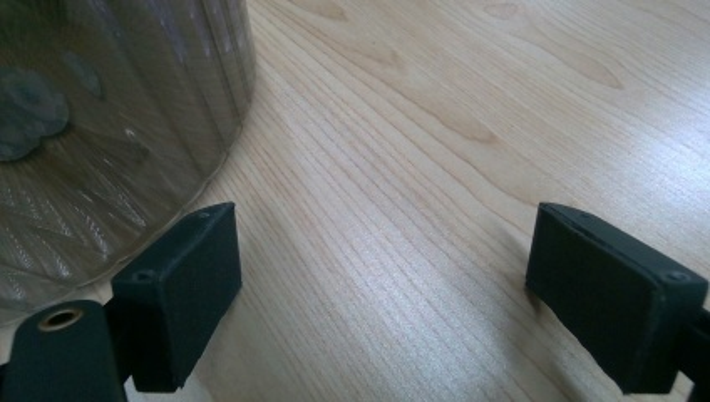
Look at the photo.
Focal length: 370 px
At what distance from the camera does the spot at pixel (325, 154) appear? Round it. 12 cm.
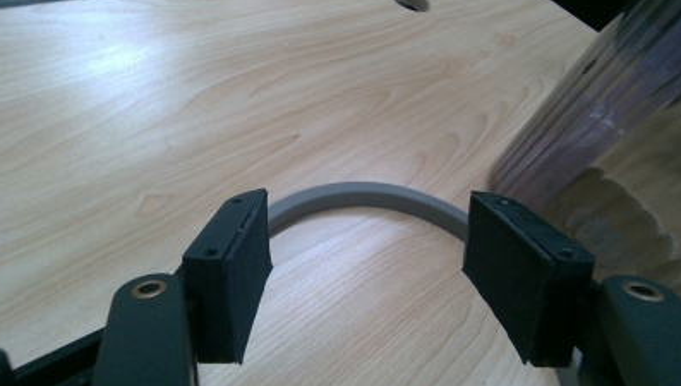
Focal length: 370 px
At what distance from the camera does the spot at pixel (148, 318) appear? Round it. 6 cm.
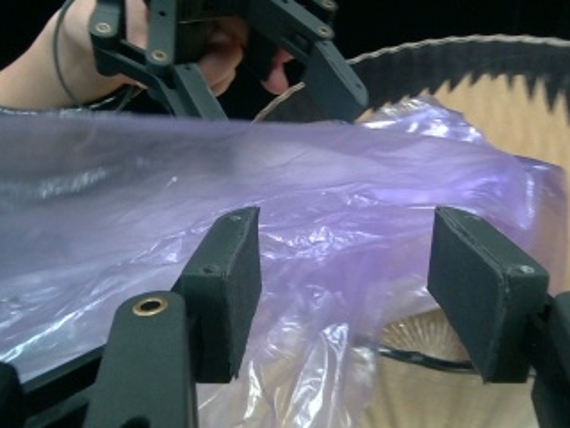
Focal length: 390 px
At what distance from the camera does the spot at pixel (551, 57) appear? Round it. 20 cm.
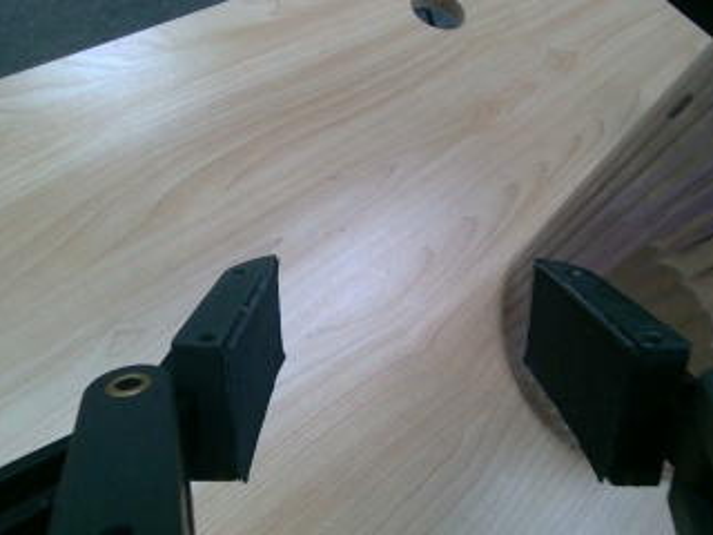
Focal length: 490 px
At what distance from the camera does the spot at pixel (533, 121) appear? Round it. 38 cm.
